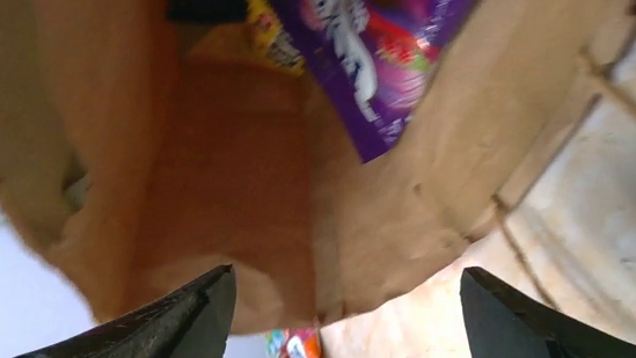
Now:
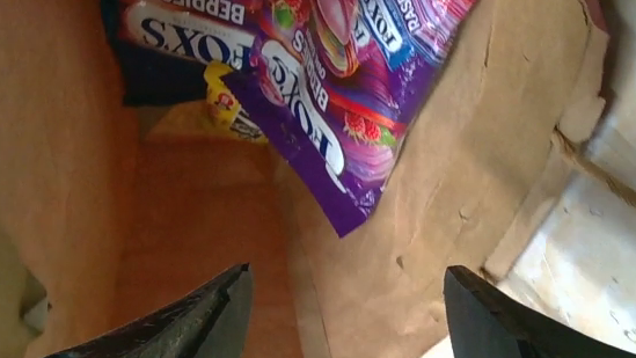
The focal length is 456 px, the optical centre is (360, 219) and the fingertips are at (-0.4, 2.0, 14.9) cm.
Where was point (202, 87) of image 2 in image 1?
[242, 6]
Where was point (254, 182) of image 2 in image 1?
[285, 110]
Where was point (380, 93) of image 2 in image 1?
[417, 14]
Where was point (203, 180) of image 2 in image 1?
[237, 104]
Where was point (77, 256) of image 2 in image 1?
[116, 150]
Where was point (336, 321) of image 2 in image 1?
[349, 244]
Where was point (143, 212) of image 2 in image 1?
[177, 128]
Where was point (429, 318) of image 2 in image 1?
[439, 244]
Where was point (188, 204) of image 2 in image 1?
[220, 124]
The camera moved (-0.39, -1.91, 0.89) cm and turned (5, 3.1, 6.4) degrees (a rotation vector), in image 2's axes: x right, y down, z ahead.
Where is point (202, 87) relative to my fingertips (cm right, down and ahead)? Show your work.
Same point in image 1: (242, 6)
Lens distortion: small, but the shift is too small to rely on once the turn is undone
Estimated depth ≈ 33.8 cm
Right of the camera = (x − centre x) × depth / focal length = (202 − 360) × 33.8 / 456 = -11.7 cm
Down from the camera = (y − centre y) × depth / focal length = (87 − 219) × 33.8 / 456 = -9.8 cm
Offset = (right, down, depth) − fingertips = (-11.7, -9.8, 33.8) − (-0.4, 2.0, 14.9) = (-11.3, -11.8, 18.9) cm
If I closed now, would that point be between the fingertips? no
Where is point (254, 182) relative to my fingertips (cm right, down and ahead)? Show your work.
Same point in image 1: (285, 110)
Lens distortion: small
With the camera's turn undone = (285, 110) rotated by (-5, -3.1, -6.4) degrees = (251, 161)
Shift in y = 161 − 182 = -21 px
Pixels from centre = 161 − 219 = -58 px
Depth = (focal length × move down − pixels from centre × move ahead) / shift = (456 × (-1.91) − (-58) × 0.89) / (-21) = (-870.96 − (-51.62)) / (-21) = -819.34 / (-21) = 39.0 cm
Right of the camera = (x − centre x) × depth / focal length = (254 − 360) × 39.0 / 456 = -9.1 cm
Down from the camera = (y − centre y) × depth / focal length = (182 − 219) × 39.0 / 456 = -3.2 cm
Offset = (right, down, depth) − fingertips = (-9.1, -3.2, 39.0) − (-0.4, 2.0, 14.9) = (-8.7, -5.2, 24.1) cm
If I closed now, would that point be between the fingertips? no
